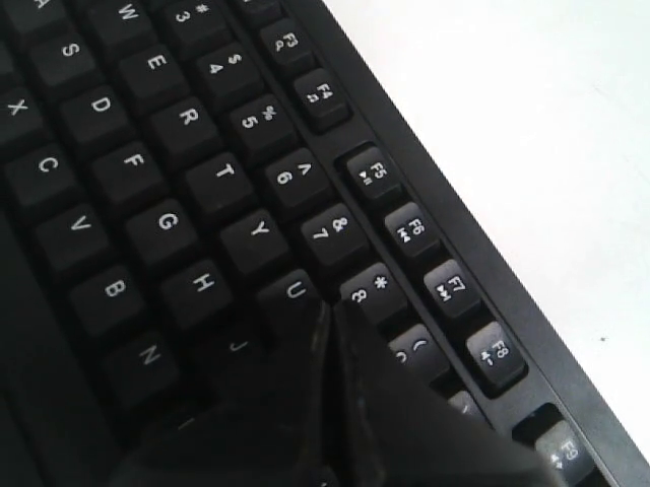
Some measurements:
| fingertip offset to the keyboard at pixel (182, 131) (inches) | left: 2, up: 2 and forward: 1 |
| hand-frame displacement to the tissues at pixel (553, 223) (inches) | not visible |
